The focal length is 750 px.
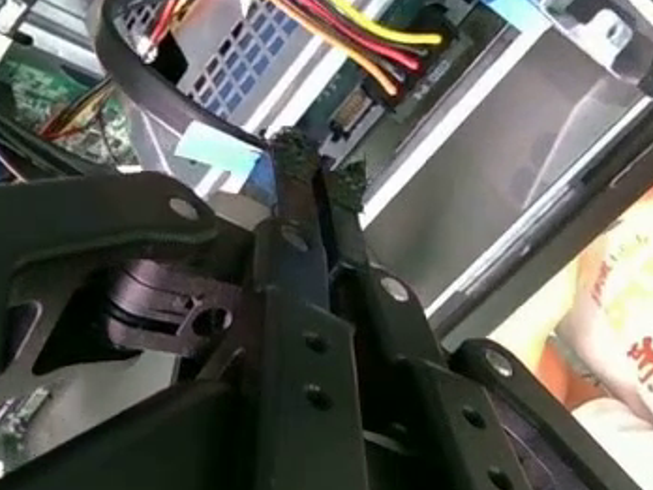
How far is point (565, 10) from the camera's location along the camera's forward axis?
0.191 meters

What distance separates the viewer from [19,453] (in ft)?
1.433

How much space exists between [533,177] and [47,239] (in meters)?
0.192

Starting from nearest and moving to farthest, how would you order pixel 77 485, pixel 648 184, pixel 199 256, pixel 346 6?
pixel 77 485
pixel 199 256
pixel 346 6
pixel 648 184

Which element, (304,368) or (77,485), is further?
(304,368)

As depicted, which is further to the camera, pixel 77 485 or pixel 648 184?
pixel 648 184

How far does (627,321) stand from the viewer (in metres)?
0.709

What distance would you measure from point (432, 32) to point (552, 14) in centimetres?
3.7

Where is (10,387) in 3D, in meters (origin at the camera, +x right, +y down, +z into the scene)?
(-0.040, 0.018, 0.091)

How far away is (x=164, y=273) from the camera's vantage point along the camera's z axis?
0.105 metres

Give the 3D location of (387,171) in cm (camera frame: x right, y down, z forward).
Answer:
(1.6, -2.0, 20.7)

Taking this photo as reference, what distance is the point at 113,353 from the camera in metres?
0.106

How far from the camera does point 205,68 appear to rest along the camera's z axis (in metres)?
0.217

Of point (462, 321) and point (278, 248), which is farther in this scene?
point (462, 321)

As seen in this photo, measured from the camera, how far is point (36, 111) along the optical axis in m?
0.295

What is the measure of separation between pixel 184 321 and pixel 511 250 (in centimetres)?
14.1

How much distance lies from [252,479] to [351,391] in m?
0.021

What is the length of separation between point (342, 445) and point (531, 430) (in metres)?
0.044

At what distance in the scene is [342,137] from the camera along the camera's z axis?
19.1 centimetres

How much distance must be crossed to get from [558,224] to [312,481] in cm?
16.9

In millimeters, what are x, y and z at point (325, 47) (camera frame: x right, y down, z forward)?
(0, -47, 180)

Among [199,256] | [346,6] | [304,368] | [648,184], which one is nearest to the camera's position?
[304,368]

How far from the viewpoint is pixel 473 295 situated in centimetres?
23.5
